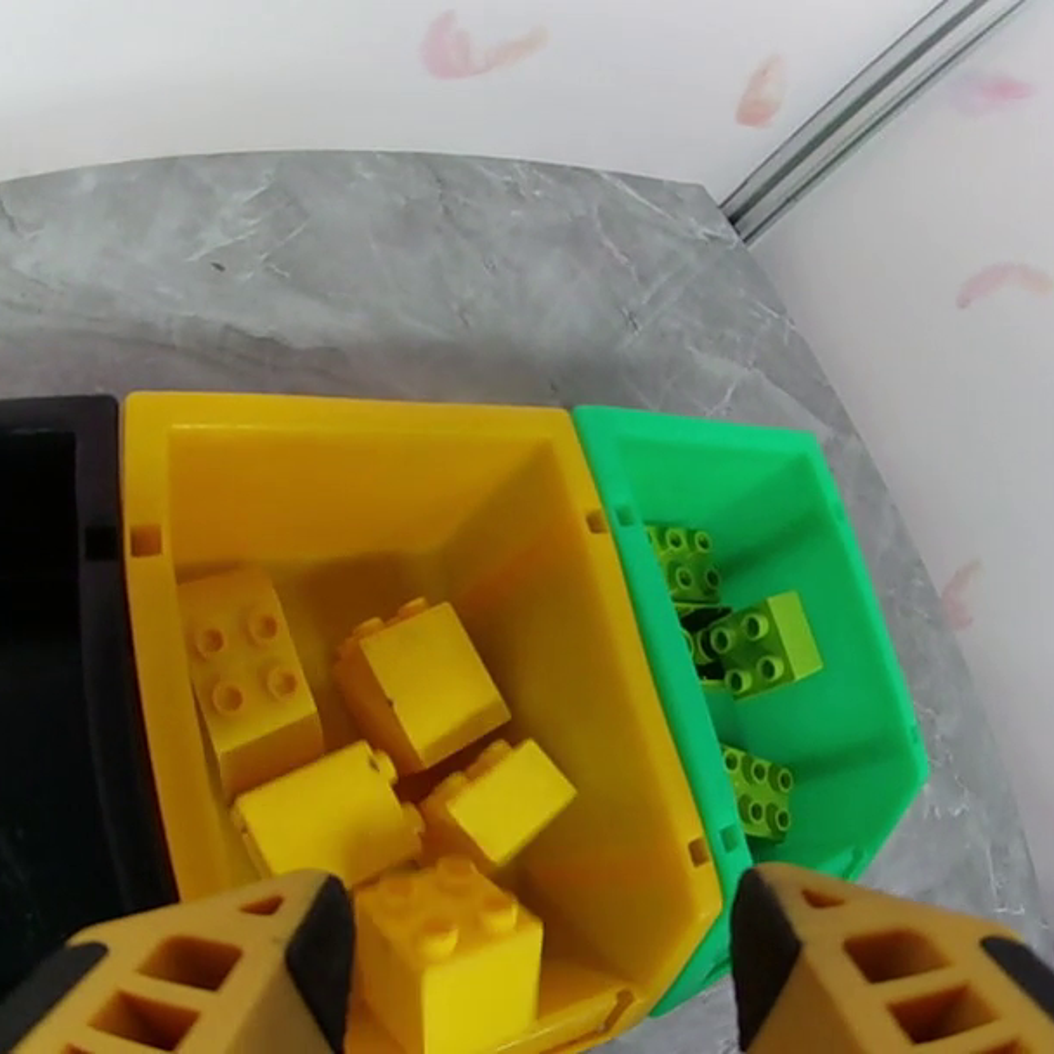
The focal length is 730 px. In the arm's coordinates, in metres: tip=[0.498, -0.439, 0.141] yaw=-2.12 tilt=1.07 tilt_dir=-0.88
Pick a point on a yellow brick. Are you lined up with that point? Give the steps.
Yellow brick: pixel (446, 949)
Spot straight below the gripper: (394, 896)
Gap right in the image ≈ 0.008 m
Gap up in the image ≈ -0.011 m
Image right, in the arm's axes = (cos(yaw), sin(yaw)) = (cos(-2.12), sin(-2.12)) = (-0.522, -0.853)
Image up, in the arm's axes = (-sin(yaw), cos(yaw)) = (0.853, -0.522)
Move = gap right × image right + gap up × image up = 0.008 × (-0.522, -0.853) + (-0.011) × (0.853, -0.522) = (-0.014, -0.001) m
Goal = tip + move = (0.498, -0.439) + (-0.014, -0.001) = (0.484, -0.440) m
Distance to move = √((-0.014)² + (-0.001)²) = 0.014 m
Lined up (within 0.02 m)? 0.014 < 0.02, so yes
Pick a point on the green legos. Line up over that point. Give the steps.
Green legos: pixel (756, 644)
Spot straight below the gripper: (394, 896)
Gap right in the image ≈ 0.135 m
Gap up in the image ≈ 0.088 m
Image right, in the arm's axes = (cos(yaw), sin(yaw)) = (cos(-2.12), sin(-2.12)) = (-0.522, -0.853)
Image up, in the arm's axes = (-sin(yaw), cos(yaw)) = (0.853, -0.522)
Move = gap right × image right + gap up × image up = 0.135 × (-0.522, -0.853) + 0.088 × (0.853, -0.522) = (0.005, -0.161) m
Goal = tip + move = (0.498, -0.439) + (0.005, -0.161) = (0.503, -0.600) m
Distance to move = √(0.005² + (-0.161)²) = 0.161 m
Lined up before moving (within 0.02 m)? 0.161 ≥ 0.02, so no
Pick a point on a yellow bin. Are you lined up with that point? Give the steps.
Yellow bin: pixel (342, 423)
Spot straight below the gripper: (394, 896)
Gap right in the image ≈ -0.027 m
Gap up in the image ≈ 0.100 m
Image right, in the arm's axes = (cos(yaw), sin(yaw)) = (cos(-2.12), sin(-2.12)) = (-0.522, -0.853)
Image up, in the arm's axes = (-sin(yaw), cos(yaw)) = (0.853, -0.522)
Move = gap right × image right + gap up × image up = -0.027 × (-0.522, -0.853) + 0.100 × (0.853, -0.522) = (0.099, -0.029) m
Goal = tip + move = (0.498, -0.439) + (0.099, -0.029) = (0.597, -0.468) m
Distance to move = √(0.099² + (-0.029)²) = 0.103 m
Lined up (within 0.02 m)? 0.103 ≥ 0.02, so no
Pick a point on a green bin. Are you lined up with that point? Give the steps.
Green bin: pixel (706, 442)
Spot straight below the gripper: (394, 896)
Gap right in the image ≈ 0.086 m
Gap up in the image ≈ 0.138 m
Image right, in the arm's axes = (cos(yaw), sin(yaw)) = (cos(-2.12), sin(-2.12)) = (-0.522, -0.853)
Image up, in the arm's axes = (-sin(yaw), cos(yaw)) = (0.853, -0.522)
Move = gap right × image right + gap up × image up = 0.086 × (-0.522, -0.853) + 0.138 × (0.853, -0.522) = (0.073, -0.145) m
Goal = tip + move = (0.498, -0.439) + (0.073, -0.145) = (0.571, -0.584) m
Distance to move = √(0.073² + (-0.145)²) = 0.162 m
Lined up (within 0.02 m)? 0.162 ≥ 0.02, so no
